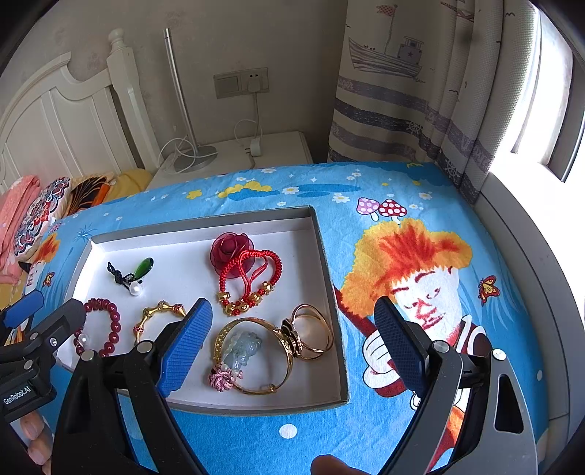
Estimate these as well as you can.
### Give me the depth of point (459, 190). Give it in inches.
10.9 in

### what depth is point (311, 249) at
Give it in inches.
8.4 in

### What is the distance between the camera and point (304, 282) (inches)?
7.6 in

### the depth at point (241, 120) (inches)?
27.1 in

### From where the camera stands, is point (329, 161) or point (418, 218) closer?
point (418, 218)

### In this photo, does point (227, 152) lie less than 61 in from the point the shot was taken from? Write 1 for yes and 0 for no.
1

